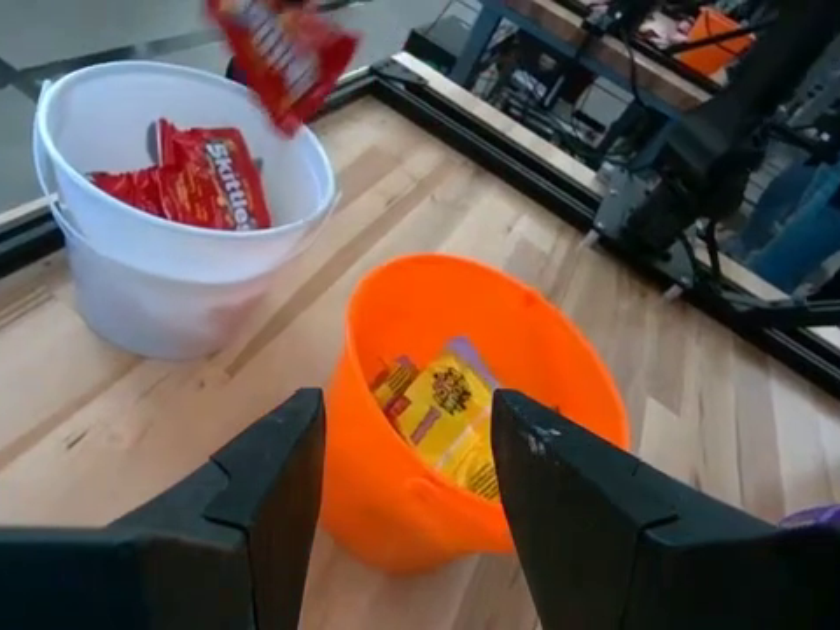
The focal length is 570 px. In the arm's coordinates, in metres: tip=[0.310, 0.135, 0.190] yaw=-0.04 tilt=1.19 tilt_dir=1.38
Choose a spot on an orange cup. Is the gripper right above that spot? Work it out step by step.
Orange cup: at (394, 342)
Going straight down, the gripper lands: below the image
Gap right in the image ≈ 0.056 m
Gap up in the image ≈ 0.162 m
Image right, in the arm's axes = (cos(yaw), sin(yaw)) = (cos(-0.04), sin(-0.04)) = (0.999, -0.040)
Image up, in the arm's axes = (-sin(yaw), cos(yaw)) = (0.040, 0.999)
Move = gap right × image right + gap up × image up = 0.056 × (0.999, -0.040) + 0.162 × (0.040, 0.999) = (0.062, 0.160) m
Target = tip + move = (0.310, 0.135) + (0.062, 0.160) = (0.372, 0.295) m
Distance to move = √(0.062² + 0.160²) = 0.172 m
Lined up (within 0.02 m)? 0.172 ≥ 0.02, so no
